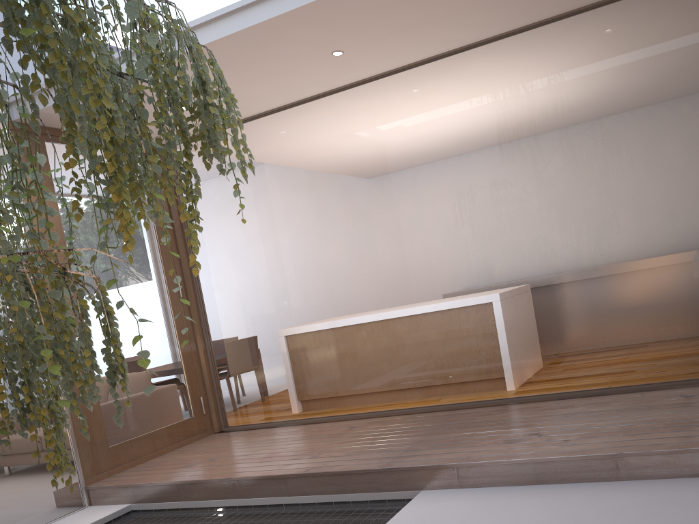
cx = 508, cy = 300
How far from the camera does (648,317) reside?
367 centimetres

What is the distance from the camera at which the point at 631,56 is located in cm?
354

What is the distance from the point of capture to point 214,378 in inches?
192

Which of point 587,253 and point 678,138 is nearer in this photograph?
point 678,138

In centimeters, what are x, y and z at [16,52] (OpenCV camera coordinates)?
(-332, -165, 382)

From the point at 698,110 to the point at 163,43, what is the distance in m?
2.79

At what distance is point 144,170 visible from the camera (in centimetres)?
163

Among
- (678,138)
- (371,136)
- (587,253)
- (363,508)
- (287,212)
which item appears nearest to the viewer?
(363,508)

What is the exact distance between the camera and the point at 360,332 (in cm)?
437

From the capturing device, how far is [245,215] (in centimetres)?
460

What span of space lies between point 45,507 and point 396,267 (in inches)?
105

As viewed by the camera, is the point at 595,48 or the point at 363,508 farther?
the point at 595,48

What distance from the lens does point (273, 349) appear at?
4658 millimetres

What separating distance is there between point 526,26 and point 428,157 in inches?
42.1

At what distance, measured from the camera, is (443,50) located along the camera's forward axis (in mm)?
3869

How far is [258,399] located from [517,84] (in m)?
3.23

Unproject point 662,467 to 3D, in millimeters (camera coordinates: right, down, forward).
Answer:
(703, 756, 2610)

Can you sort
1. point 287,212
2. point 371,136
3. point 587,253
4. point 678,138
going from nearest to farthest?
1. point 678,138
2. point 587,253
3. point 371,136
4. point 287,212

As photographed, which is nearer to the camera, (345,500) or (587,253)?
(345,500)

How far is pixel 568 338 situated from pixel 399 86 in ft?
7.05

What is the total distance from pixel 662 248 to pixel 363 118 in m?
2.34

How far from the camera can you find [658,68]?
3.49 meters

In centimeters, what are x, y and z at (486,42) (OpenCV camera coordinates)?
(-20, -172, 382)
